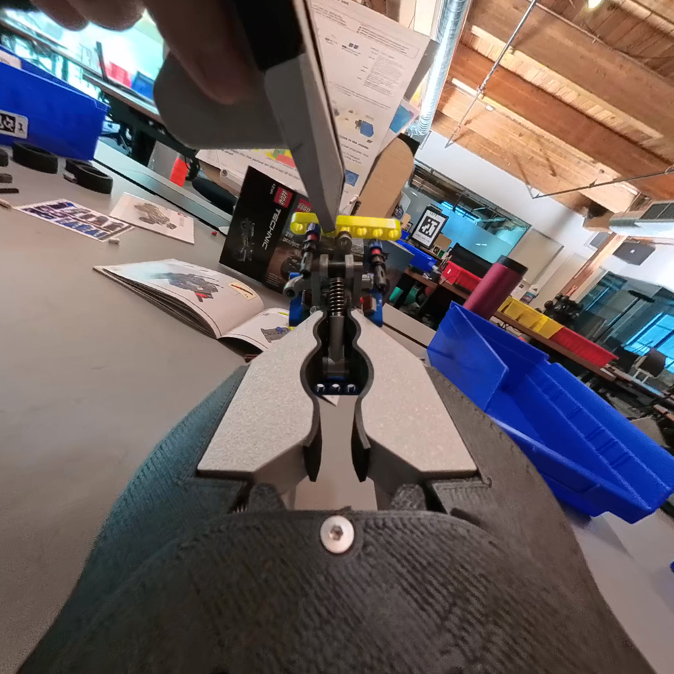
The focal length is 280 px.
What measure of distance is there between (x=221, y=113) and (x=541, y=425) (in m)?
0.56

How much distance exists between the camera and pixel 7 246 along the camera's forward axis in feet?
0.79

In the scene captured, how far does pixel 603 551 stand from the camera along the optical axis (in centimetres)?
28.2

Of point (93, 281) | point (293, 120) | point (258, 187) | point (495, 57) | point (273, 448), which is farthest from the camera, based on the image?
point (495, 57)

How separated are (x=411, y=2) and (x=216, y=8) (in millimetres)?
4661

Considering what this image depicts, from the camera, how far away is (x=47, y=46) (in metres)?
3.17

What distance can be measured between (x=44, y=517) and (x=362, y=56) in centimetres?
74.4

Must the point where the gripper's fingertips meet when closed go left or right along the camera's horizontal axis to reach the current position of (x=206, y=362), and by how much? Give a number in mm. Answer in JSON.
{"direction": "left", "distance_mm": 110}

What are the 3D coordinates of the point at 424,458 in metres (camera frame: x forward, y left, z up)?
(0.066, -0.020, -0.028)

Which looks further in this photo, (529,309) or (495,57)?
(495,57)

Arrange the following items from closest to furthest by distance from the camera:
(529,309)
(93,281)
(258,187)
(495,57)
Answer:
(93,281) → (258,187) → (529,309) → (495,57)

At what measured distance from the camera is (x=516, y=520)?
5.5 centimetres

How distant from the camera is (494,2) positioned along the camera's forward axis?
310.4 cm

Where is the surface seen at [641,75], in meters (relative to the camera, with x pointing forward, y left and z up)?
(3.080, -3.317, 2.850)

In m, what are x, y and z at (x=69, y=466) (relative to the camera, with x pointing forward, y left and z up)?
(0.136, 0.129, -0.062)

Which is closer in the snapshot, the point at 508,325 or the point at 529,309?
the point at 529,309

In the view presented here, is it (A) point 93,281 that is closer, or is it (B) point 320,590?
(B) point 320,590

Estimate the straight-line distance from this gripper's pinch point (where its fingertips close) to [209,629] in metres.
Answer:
0.13

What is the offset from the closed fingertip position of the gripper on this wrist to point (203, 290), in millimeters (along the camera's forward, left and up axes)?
(147, 141, 35)

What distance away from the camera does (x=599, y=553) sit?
27.8cm

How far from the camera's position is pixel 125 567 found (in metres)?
0.05

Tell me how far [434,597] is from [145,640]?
0.04m

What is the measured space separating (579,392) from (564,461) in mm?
203

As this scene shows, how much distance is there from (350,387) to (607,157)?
6.49 meters

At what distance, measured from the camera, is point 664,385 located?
4492mm

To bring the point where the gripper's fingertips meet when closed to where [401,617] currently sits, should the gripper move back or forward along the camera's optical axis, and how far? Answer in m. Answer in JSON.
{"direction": "back", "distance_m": 0.112}

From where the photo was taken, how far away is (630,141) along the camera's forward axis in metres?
4.20
